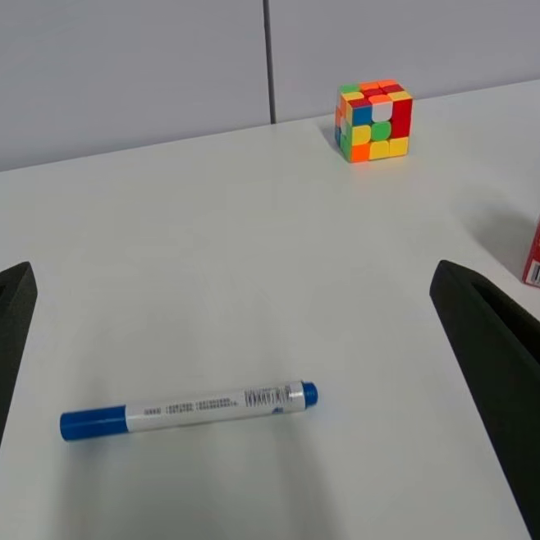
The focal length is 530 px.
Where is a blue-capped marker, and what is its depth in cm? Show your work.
Position in the image: (189, 408)
Endpoints: (59, 427), (318, 393)
Span in pixels = sqrt((318 - 59)^2 + (427 - 393)^2) = 261 px
Physical span ≈ 14.5 cm
Depth = focal length * physical span / span in pixels = 530 * 14.5 / 261 = 29.4 cm
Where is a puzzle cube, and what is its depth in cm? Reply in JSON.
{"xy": [375, 120], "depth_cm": 48.2}
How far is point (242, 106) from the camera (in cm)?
60.1
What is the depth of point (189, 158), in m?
0.572
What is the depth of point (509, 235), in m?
0.391
